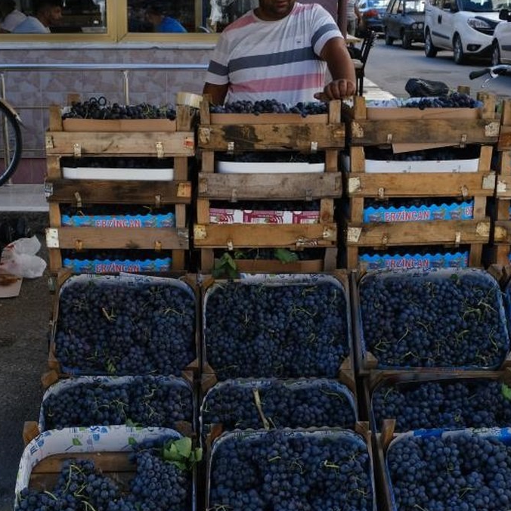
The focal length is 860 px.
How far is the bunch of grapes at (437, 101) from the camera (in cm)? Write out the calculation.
Edge pixels: (403, 103), (479, 100)
Physical size ≈ 37.6 cm
Size in the image = √((479 − 403)² + (103 − 100)²) = 76 px
Depth = focal length × physical size ÷ size in the image = 860 × 37.6 ÷ 76 = 425.5 cm
